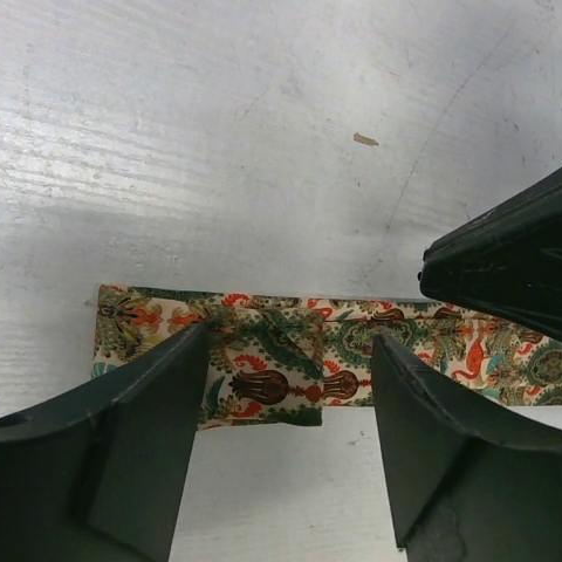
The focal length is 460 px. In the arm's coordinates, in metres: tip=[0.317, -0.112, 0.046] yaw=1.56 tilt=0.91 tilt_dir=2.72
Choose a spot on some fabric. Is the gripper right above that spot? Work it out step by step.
Fabric: at (290, 357)
Where the gripper would land: (254, 325)
Gap right in the image ≈ 0.014 m
Gap up in the image ≈ -0.014 m
Image right, in the arm's axes = (cos(yaw), sin(yaw)) = (cos(1.56), sin(1.56)) = (0.011, 1.000)
Image up, in the arm's axes = (-sin(yaw), cos(yaw)) = (-1.000, 0.011)
Move = gap right * image right + gap up * image up = 0.014 * (0.011, 1.000) + (-0.014) * (-1.000, 0.011) = (0.014, 0.014) m
New position = tip + move = (0.317, -0.112) + (0.014, 0.014) = (0.331, -0.098) m
Length of the move = sqrt(0.014^2 + 0.014^2) = 0.01980 m
Lined up (within 0.02 m)? 0.01980 < 0.02, so yes
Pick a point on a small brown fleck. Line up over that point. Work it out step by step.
Small brown fleck: at (361, 139)
Where the gripper would land: (254, 325)
Gap right in the image ≈ 0.046 m
Gap up in the image ≈ 0.075 m
Image right, in the arm's axes = (cos(yaw), sin(yaw)) = (cos(1.56), sin(1.56)) = (0.011, 1.000)
Image up, in the arm's axes = (-sin(yaw), cos(yaw)) = (-1.000, 0.011)
Move = gap right * image right + gap up * image up = 0.046 * (0.011, 1.000) + 0.075 * (-1.000, 0.011) = (-0.074, 0.047) m
New position = tip + move = (0.317, -0.112) + (-0.074, 0.047) = (0.243, -0.065) m
Length of the move = sqrt((-0.074)^2 + 0.047^2) = 0.088 m
Lined up before the move (within 0.02 m)? 0.088 >= 0.02, so no
